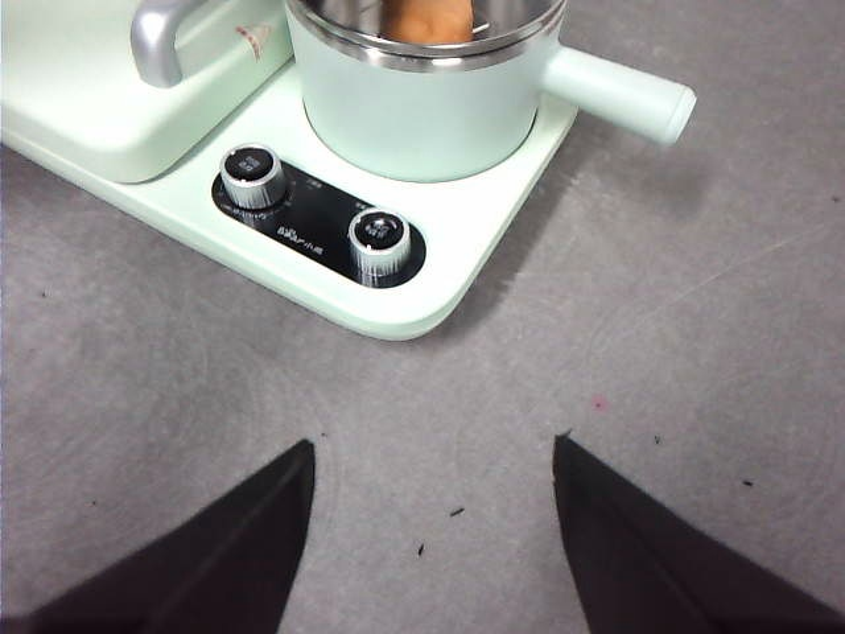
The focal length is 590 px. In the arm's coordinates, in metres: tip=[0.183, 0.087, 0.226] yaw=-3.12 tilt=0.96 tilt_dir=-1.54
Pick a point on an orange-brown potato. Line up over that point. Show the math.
Orange-brown potato: pixel (429, 20)
Spot straight below the gripper: (433, 607)
Gap right in the picture ≈ -0.004 m
Gap up in the picture ≈ 0.262 m
Picture right, in the arm's axes = (cos(yaw), sin(yaw)) = (cos(-3.12), sin(-3.12)) = (-1.000, -0.022)
Picture up, in the arm's axes = (-sin(yaw), cos(yaw)) = (0.022, -1.000)
Move = gap right × picture right + gap up × picture up = -0.004 × (-1.000, -0.022) + 0.262 × (0.022, -1.000) = (0.010, -0.262) m
Target = tip + move = (0.183, 0.087) + (0.010, -0.262) = (0.193, -0.175) m
Distance to move = √(0.010² + (-0.262)²) = 0.262 m
Lined up to begin with (within 0.02 m)? 0.262 ≥ 0.02, so no
